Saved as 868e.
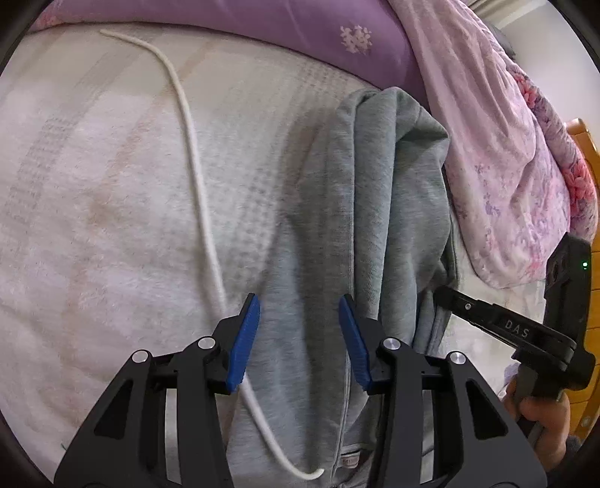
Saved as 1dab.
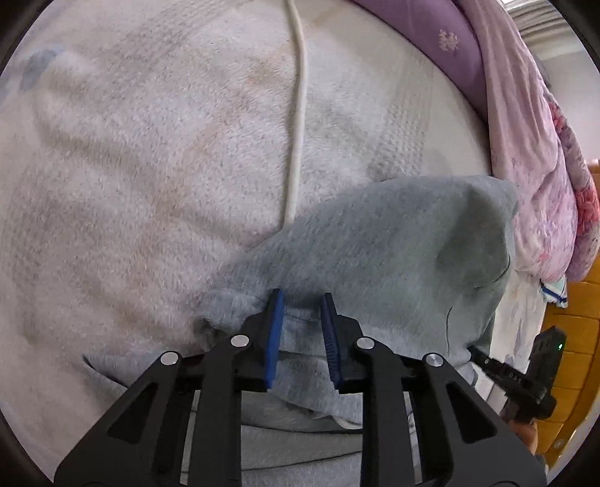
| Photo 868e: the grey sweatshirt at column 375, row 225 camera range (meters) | 0.106 |
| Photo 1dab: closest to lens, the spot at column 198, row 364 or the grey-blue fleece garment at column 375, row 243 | spot at column 198, row 364 |
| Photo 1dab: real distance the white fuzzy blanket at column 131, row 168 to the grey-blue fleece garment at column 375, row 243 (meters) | 0.144 |
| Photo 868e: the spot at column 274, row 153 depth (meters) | 0.158 |
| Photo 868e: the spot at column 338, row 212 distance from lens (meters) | 0.108 |
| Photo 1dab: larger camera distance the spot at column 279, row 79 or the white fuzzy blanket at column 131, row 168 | spot at column 279, row 79 |
